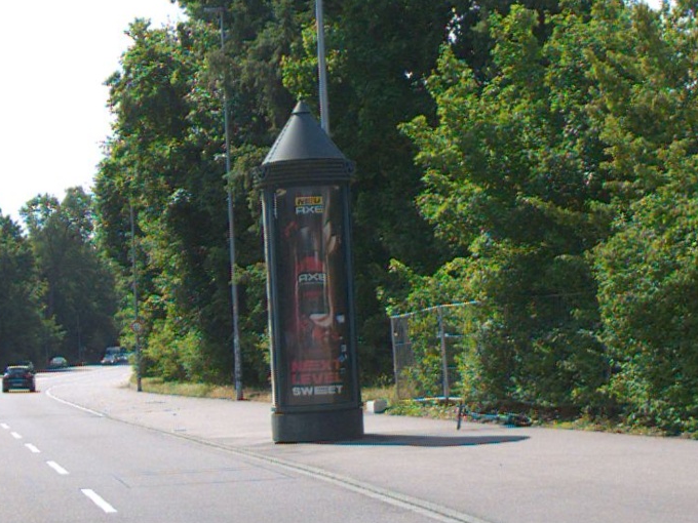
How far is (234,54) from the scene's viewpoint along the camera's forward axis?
50.2 m

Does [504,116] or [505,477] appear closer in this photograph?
[505,477]

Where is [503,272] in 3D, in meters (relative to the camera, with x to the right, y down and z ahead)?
(2.66, 0.18, 28.74)

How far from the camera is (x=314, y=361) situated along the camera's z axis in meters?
27.0

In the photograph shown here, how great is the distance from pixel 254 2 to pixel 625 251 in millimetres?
32650

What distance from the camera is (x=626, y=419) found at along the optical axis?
25.6 metres

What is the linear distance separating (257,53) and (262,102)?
3789 millimetres

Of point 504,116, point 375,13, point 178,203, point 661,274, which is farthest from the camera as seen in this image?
point 178,203

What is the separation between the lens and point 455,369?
111 feet

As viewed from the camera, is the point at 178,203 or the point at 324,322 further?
the point at 178,203

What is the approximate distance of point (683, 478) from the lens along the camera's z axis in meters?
17.3

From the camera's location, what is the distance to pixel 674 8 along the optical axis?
1077 inches

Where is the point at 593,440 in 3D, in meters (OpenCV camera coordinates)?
(3.41, 2.39, 23.25)

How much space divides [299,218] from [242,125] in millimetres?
30354

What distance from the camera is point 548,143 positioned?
29.7 meters

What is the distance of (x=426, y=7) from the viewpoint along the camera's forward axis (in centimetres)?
4402

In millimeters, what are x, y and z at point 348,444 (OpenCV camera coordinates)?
(-7, 2734, 25826)

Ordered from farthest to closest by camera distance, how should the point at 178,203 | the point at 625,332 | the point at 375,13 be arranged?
the point at 178,203 > the point at 375,13 > the point at 625,332

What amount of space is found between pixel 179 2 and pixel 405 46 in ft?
57.1

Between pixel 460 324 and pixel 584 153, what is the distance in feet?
21.0

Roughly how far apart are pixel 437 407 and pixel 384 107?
10.9 meters

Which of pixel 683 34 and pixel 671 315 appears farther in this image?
pixel 683 34

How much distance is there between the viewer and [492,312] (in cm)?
2996
